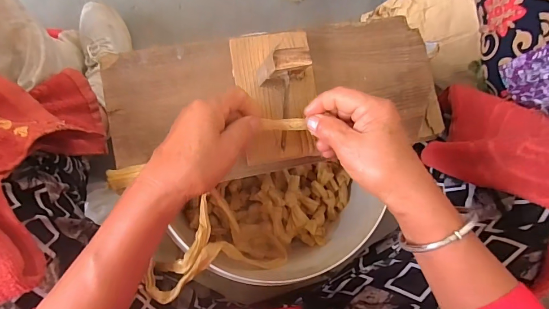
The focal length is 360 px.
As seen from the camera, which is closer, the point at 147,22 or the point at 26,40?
the point at 26,40

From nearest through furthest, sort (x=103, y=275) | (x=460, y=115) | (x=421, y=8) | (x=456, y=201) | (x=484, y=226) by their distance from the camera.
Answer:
(x=103, y=275) < (x=484, y=226) < (x=456, y=201) < (x=460, y=115) < (x=421, y=8)

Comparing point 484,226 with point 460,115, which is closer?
point 484,226

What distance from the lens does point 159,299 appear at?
402 mm

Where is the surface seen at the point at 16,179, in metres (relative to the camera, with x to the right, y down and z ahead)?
(-0.239, 0.023, 0.325)

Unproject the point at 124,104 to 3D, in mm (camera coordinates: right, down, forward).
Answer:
(-168, -56, 395)

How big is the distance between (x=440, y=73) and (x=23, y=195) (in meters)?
0.731

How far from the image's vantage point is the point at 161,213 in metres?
0.275

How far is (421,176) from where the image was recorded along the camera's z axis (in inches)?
11.83

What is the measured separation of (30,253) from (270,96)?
0.275 meters

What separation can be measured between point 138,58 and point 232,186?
0.733 feet

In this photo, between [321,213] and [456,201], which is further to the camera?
[321,213]

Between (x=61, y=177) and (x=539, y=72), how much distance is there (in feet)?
1.880

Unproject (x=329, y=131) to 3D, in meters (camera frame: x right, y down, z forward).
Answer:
(0.050, -0.021, 0.330)

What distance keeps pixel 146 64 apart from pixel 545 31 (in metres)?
0.459

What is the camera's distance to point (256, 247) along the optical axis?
0.524m

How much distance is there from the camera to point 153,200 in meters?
0.271

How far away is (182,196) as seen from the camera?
0.281 metres

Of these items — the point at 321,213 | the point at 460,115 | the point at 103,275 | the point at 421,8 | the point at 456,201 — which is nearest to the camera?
the point at 103,275

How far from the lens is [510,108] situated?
16.50 inches

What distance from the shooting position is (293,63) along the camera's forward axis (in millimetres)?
300

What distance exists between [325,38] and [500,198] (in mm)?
266

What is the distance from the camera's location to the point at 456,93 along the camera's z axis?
0.480 meters
